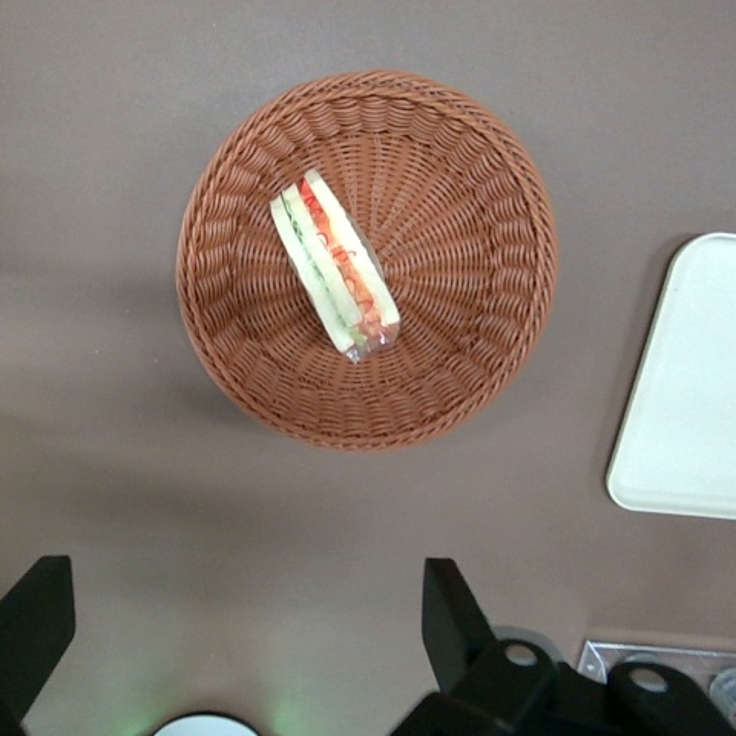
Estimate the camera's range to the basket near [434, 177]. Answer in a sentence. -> The basket near [434, 177] sits 475 mm from the camera.
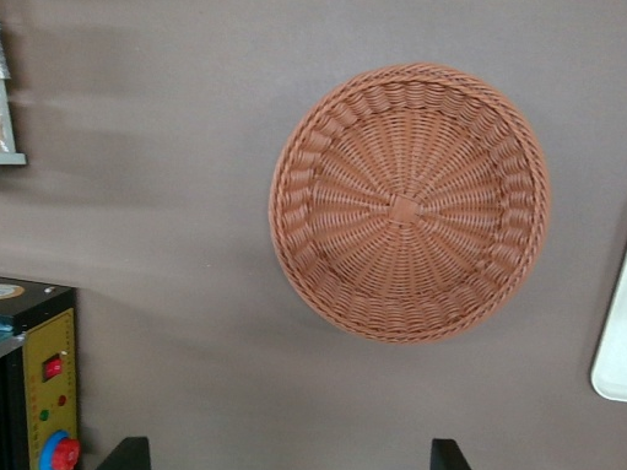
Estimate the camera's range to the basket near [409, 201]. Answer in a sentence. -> The basket near [409, 201] sits 536 mm from the camera.
